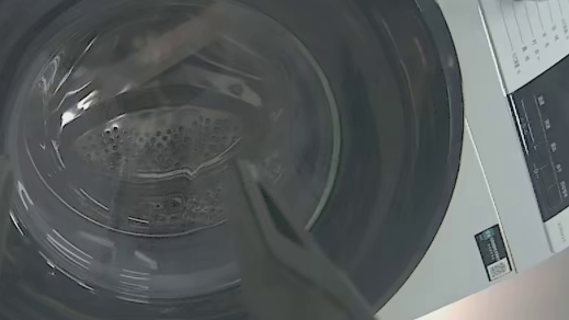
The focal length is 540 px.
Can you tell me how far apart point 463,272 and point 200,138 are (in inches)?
11.87

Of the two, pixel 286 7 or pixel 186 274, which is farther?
pixel 186 274

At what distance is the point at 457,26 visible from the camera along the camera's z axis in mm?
499

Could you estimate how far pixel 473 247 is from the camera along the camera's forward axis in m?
0.61

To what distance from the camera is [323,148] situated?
1.703 feet

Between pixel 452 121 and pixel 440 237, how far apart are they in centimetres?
14.8

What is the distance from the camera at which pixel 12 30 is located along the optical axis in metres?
0.38

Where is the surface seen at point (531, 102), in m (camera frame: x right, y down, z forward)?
(0.216, -0.054, 0.558)

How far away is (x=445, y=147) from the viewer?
496mm

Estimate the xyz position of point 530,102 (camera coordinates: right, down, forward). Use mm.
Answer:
(215, -54, 557)

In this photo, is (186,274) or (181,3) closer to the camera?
(181,3)

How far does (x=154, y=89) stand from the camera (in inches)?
18.91

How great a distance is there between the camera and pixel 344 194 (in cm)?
52.4

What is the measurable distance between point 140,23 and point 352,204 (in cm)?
24.7

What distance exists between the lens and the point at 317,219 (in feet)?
1.76

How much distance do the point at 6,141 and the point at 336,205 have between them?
30.3 cm

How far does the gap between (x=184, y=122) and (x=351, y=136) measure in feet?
0.48

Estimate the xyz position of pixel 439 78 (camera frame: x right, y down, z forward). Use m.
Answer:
(0.116, -0.065, 0.466)

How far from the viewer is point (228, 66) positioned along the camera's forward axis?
1.567 feet

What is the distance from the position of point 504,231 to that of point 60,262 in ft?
1.43
